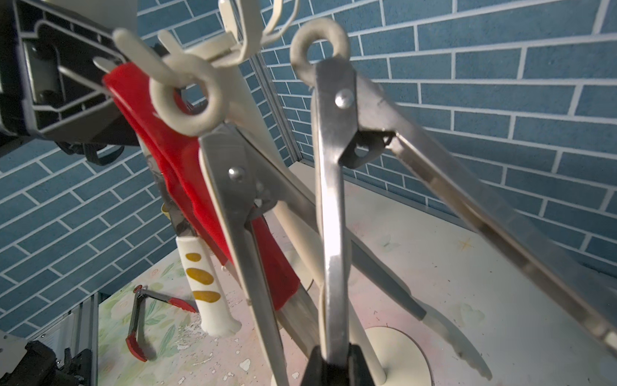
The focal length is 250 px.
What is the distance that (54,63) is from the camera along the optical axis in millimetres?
152

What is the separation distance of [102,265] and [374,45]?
88.2 cm

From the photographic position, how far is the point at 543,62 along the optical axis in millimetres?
296

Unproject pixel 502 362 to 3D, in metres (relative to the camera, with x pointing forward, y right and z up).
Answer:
(0.303, 0.265, -0.215)

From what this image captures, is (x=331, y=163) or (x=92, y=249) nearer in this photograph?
(x=331, y=163)

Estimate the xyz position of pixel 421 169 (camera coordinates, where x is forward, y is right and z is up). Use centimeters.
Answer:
(9.2, 4.3, 0.8)

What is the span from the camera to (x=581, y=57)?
26.6 centimetres

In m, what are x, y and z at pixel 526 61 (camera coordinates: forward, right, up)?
(0.310, 0.281, 0.158)

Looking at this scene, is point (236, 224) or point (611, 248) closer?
point (236, 224)

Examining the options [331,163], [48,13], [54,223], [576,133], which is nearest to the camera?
[331,163]

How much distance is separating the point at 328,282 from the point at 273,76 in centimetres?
84.6

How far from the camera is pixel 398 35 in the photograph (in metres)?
0.433

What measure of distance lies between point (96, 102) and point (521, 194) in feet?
1.736

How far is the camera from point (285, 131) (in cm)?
94.1

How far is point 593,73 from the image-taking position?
0.861 ft

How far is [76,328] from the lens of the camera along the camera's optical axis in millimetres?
670

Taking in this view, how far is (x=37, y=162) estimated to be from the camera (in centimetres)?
63.5

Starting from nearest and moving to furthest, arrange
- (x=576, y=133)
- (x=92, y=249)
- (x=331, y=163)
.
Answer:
(x=331, y=163) < (x=576, y=133) < (x=92, y=249)

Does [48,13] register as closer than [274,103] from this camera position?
Yes

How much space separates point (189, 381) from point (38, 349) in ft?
0.901

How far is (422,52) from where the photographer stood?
0.415 meters

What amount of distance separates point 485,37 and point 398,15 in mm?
141

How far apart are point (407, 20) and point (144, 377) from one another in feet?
2.501
